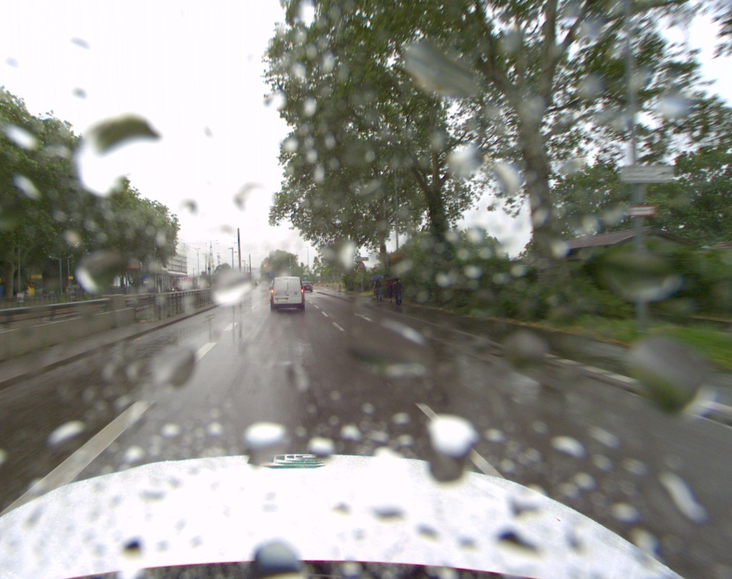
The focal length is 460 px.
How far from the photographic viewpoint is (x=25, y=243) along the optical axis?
1477 inches

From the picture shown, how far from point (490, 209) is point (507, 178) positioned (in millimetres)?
2462

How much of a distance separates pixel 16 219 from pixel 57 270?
15186 mm

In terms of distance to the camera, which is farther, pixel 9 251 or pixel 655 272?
pixel 9 251

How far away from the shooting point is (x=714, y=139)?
766 inches

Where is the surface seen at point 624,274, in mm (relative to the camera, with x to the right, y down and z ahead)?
(9475, -569, 19733)

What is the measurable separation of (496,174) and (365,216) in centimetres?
1444

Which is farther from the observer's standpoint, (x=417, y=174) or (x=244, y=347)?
(x=417, y=174)

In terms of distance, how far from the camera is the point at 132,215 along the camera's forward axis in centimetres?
5998

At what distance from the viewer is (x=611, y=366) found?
7.53 metres

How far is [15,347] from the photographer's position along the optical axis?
7.33 meters

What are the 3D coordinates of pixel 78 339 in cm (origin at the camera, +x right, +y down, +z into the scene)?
(-607, 106, 884)

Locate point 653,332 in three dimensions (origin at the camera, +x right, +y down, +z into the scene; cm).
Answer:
(560, 84, 1060)

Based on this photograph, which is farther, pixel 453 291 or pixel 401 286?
pixel 401 286

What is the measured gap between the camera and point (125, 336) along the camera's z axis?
10.3 metres

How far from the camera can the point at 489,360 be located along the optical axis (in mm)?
8005

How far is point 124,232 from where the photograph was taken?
192 feet

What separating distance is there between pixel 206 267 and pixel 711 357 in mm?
39584

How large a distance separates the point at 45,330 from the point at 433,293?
17246mm

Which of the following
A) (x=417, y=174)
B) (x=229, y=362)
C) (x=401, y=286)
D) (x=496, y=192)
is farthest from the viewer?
(x=496, y=192)

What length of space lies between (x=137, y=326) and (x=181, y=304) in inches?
330

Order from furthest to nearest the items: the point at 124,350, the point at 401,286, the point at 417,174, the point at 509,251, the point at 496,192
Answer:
the point at 496,192 → the point at 401,286 → the point at 417,174 → the point at 509,251 → the point at 124,350

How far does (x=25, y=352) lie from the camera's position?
7.01 meters
